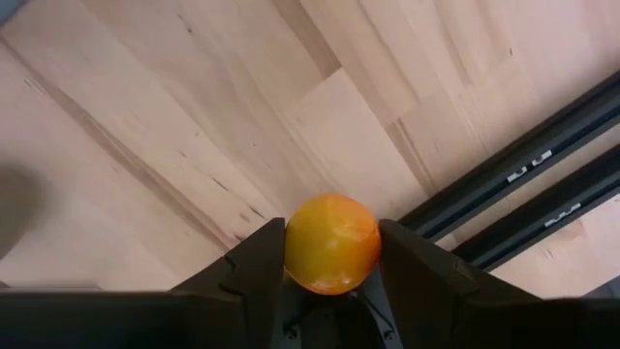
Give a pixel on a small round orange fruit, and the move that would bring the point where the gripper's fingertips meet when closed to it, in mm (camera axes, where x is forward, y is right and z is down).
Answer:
(330, 241), offset (-16, -4, 1)

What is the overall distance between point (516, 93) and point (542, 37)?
0.036m

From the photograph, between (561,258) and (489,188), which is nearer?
(489,188)

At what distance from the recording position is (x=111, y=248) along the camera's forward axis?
0.723 feet

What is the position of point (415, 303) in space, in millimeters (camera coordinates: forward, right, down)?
(77, 27, 31)

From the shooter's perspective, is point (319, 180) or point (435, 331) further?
point (319, 180)

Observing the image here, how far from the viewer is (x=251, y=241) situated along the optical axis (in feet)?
0.272

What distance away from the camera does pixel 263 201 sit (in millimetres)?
220

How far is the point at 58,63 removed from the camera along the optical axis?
173 mm

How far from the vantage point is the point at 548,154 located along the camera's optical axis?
21.4 cm

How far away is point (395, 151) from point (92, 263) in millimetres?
229

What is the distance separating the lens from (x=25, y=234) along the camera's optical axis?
0.209m

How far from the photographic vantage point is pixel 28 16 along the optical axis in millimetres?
164

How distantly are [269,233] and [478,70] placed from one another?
0.602 feet

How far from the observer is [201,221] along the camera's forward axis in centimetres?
22.1

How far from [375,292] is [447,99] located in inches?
5.60

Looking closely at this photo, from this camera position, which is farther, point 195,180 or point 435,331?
point 195,180

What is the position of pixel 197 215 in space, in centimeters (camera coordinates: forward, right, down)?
(21.9, -7.7, 2.8)
